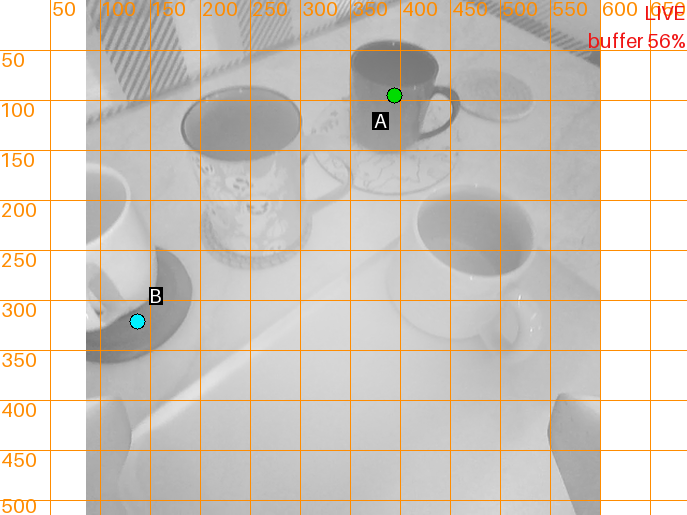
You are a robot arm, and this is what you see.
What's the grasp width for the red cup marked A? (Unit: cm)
~10.7 cm
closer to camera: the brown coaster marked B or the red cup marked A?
The brown coaster
